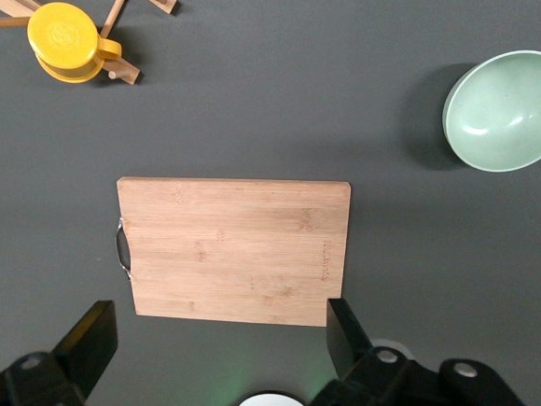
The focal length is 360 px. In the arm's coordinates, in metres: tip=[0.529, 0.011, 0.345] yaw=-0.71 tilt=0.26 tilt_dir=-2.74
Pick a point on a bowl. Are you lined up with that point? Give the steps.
Bowl: pixel (492, 109)
Spot straight below the gripper: (266, 151)
Error right in the image ≈ 0.277 m
Error up in the image ≈ 0.057 m
Image right, in the arm's axes = (cos(yaw), sin(yaw)) = (cos(-0.71), sin(-0.71)) = (0.758, -0.652)
Image up, in the arm's axes = (-sin(yaw), cos(yaw)) = (0.652, 0.758)
Move = error right × image right + error up × image up = 0.277 × (0.758, -0.652) + 0.057 × (0.652, 0.758) = (0.247, -0.137) m
New position = tip + move = (0.529, 0.011) + (0.247, -0.137) = (0.776, -0.126) m
Length of the move = √(0.247² + (-0.137)²) = 0.282 m
Lined up (within 0.02 m)? 0.282 ≥ 0.02, so no
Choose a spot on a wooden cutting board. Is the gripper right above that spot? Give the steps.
Wooden cutting board: pixel (225, 249)
Spot straight below the gripper: (266, 151)
Error right in the image ≈ -0.061 m
Error up in the image ≈ -0.149 m
Image right, in the arm's axes = (cos(yaw), sin(yaw)) = (cos(-0.71), sin(-0.71)) = (0.758, -0.652)
Image up, in the arm's axes = (-sin(yaw), cos(yaw)) = (0.652, 0.758)
Move = error right × image right + error up × image up = -0.061 × (0.758, -0.652) + (-0.149) × (0.652, 0.758) = (-0.143, -0.073) m
New position = tip + move = (0.529, 0.011) + (-0.143, -0.073) = (0.386, -0.062) m
Length of the move = √((-0.143)² + (-0.073)²) = 0.161 m
Lined up (within 0.02 m)? 0.161 ≥ 0.02, so no
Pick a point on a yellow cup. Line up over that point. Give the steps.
Yellow cup: pixel (67, 44)
Spot straight below the gripper: (266, 151)
Error right in the image ≈ -0.200 m
Error up in the image ≈ 0.136 m
Image right, in the arm's axes = (cos(yaw), sin(yaw)) = (cos(-0.71), sin(-0.71)) = (0.758, -0.652)
Image up, in the arm's axes = (-sin(yaw), cos(yaw)) = (0.652, 0.758)
Move = error right × image right + error up × image up = -0.200 × (0.758, -0.652) + 0.136 × (0.652, 0.758) = (-0.063, 0.233) m
New position = tip + move = (0.529, 0.011) + (-0.063, 0.233) = (0.466, 0.244) m
Length of the move = √((-0.063)² + 0.233²) = 0.241 m
Lined up to begin with (within 0.02 m)? 0.241 ≥ 0.02, so no
